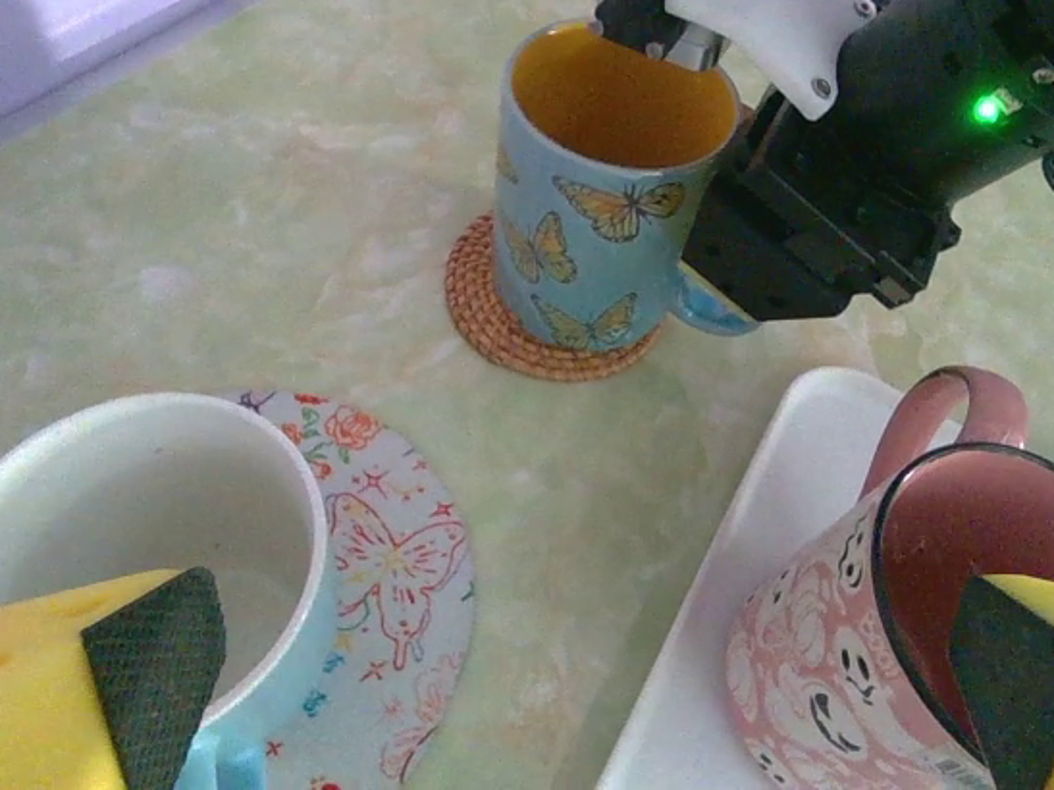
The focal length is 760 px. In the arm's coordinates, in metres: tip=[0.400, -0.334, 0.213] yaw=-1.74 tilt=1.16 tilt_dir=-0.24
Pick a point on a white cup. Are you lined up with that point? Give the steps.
White cup: pixel (130, 519)
Spot straight below the gripper: (494, 762)
Offset right in the image ≈ -0.113 m
Offset up in the image ≈ 0.050 m
Image right, in the arm's axes = (cos(yaw), sin(yaw)) = (cos(-1.74), sin(-1.74)) = (-0.168, -0.986)
Image up, in the arm's axes = (-sin(yaw), cos(yaw)) = (0.986, -0.168)
Move = offset right · image right + offset up · image up = -0.113 · (-0.168, -0.986) + 0.050 · (0.986, -0.168) = (0.068, 0.103) m
New position = tip + move = (0.400, -0.334) + (0.068, 0.103) = (0.468, -0.231) m
Length of the move = √(0.068² + 0.103²) = 0.123 m
Lined up (within 0.02 m)? 0.123 ≥ 0.02, so no
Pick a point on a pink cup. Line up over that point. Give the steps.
Pink cup: pixel (923, 617)
Spot straight below the gripper: (494, 762)
Offset right in the image ≈ 0.149 m
Offset up in the image ≈ 0.048 m
Image right, in the arm's axes = (cos(yaw), sin(yaw)) = (cos(-1.74), sin(-1.74)) = (-0.168, -0.986)
Image up, in the arm's axes = (-sin(yaw), cos(yaw)) = (0.986, -0.168)
Move = offset right · image right + offset up · image up = 0.149 · (-0.168, -0.986) + 0.048 · (0.986, -0.168) = (0.022, -0.155) m
New position = tip + move = (0.400, -0.334) + (0.022, -0.155) = (0.422, -0.489) m
Length of the move = √(0.022² + (-0.155)²) = 0.157 m
Lined up before moving (within 0.02 m)? 0.157 ≥ 0.02, so no
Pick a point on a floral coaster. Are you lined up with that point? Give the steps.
Floral coaster: pixel (372, 559)
Spot straight below the gripper: (494, 762)
Offset right in the image ≈ -0.050 m
Offset up in the image ≈ 0.063 m
Image right, in the arm's axes = (cos(yaw), sin(yaw)) = (cos(-1.74), sin(-1.74)) = (-0.168, -0.986)
Image up, in the arm's axes = (-sin(yaw), cos(yaw)) = (0.986, -0.168)
Move = offset right · image right + offset up · image up = -0.050 · (-0.168, -0.986) + 0.063 · (0.986, -0.168) = (0.071, 0.039) m
New position = tip + move = (0.400, -0.334) + (0.071, 0.039) = (0.471, -0.295) m
Length of the move = √(0.071² + 0.039²) = 0.081 m
Lined up (within 0.02 m)? 0.081 ≥ 0.02, so no
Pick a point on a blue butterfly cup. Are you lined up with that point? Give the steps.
Blue butterfly cup: pixel (604, 203)
Spot straight below the gripper: (494, 762)
Offset right in the image ≈ 0.019 m
Offset up in the image ≈ 0.155 m
Image right, in the arm's axes = (cos(yaw), sin(yaw)) = (cos(-1.74), sin(-1.74)) = (-0.168, -0.986)
Image up, in the arm's axes = (-sin(yaw), cos(yaw)) = (0.986, -0.168)
Move = offset right · image right + offset up · image up = 0.019 · (-0.168, -0.986) + 0.155 · (0.986, -0.168) = (0.150, -0.045) m
New position = tip + move = (0.400, -0.334) + (0.150, -0.045) = (0.550, -0.379) m
Length of the move = √(0.150² + (-0.045)²) = 0.157 m
Lined up (within 0.02 m)? 0.157 ≥ 0.02, so no
